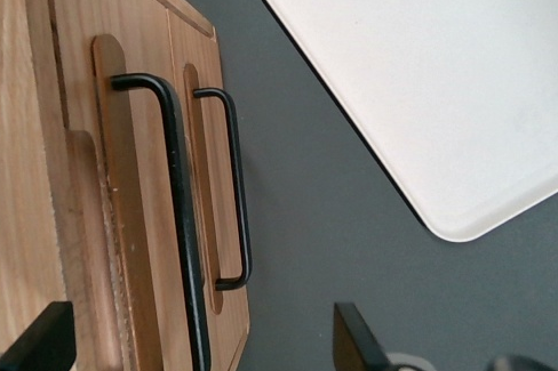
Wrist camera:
(1) Is the tray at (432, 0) less than 30 centimetres from the gripper's fingertips? True or false?
Solution: false
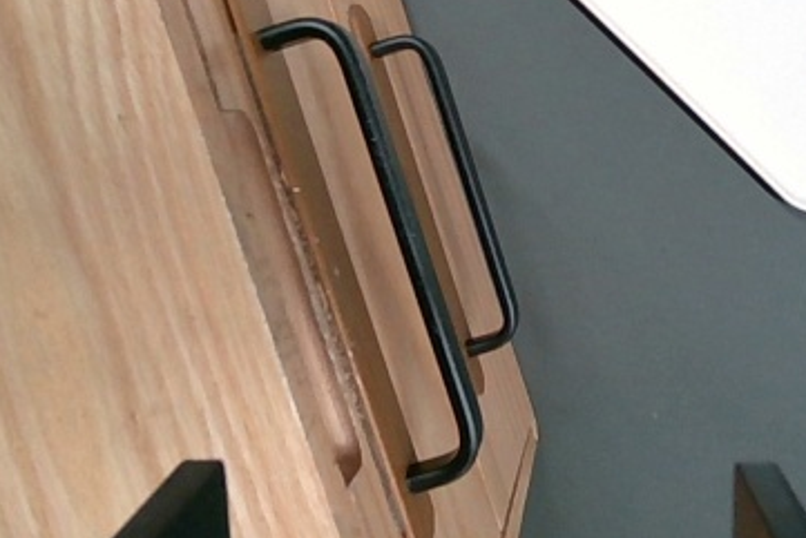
(2) Is the handle at (427, 474) less than 30 centimetres from the gripper's fingertips? True or false?
Solution: true
